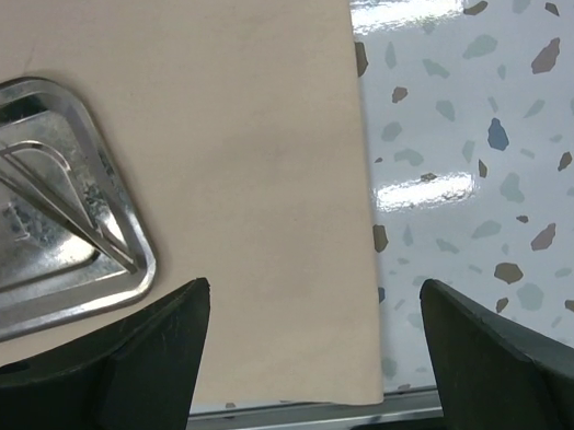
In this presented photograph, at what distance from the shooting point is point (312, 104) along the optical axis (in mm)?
278

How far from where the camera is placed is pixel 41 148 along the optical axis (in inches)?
11.88

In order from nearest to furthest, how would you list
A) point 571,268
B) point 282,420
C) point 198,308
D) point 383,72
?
point 198,308
point 383,72
point 571,268
point 282,420

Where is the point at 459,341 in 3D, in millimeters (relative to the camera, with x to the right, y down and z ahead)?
(44, 32, 105)

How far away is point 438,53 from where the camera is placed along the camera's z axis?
0.264 metres

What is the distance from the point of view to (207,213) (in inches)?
11.99

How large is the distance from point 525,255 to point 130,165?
0.282 m

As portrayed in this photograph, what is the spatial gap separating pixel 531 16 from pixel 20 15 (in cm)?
31.1

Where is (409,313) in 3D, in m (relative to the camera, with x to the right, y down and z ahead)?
(0.092, 0.074, 0.316)

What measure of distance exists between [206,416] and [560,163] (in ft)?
1.095

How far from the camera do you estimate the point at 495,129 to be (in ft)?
0.896

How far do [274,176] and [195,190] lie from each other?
0.181 ft

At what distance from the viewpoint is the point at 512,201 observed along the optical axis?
0.285 m

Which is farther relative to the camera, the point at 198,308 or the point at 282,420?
the point at 282,420

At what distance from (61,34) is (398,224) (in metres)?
0.247

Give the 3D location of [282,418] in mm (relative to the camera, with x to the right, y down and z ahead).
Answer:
(-4, 171, 353)

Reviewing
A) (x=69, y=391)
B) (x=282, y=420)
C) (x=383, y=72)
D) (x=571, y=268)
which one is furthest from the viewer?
(x=282, y=420)

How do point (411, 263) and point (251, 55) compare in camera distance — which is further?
point (411, 263)

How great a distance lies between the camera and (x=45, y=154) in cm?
30.2

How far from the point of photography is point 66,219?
314 millimetres

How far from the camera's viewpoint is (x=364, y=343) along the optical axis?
31.7cm

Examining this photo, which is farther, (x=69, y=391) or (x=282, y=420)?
(x=282, y=420)

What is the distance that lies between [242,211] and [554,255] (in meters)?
0.224
